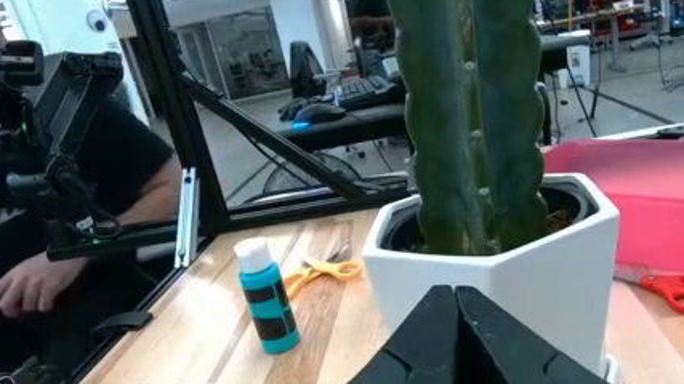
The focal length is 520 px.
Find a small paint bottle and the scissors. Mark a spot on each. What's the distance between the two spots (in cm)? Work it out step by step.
Small paint bottle: at (261, 279), depth: about 43.4 cm
Scissors: at (681, 288), depth: about 41.9 cm
Gap in the image plane: about 34.3 cm
Depth gap = 43.4 - 41.9 = 1.5 cm
Distance = sqrt(gap in the image plane^2 + depth gap^2) = sqrt(34.3^2 + 1.5^2) = 34.3 cm
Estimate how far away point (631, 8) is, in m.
4.66
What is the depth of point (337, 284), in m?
0.55
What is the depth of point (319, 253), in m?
0.64
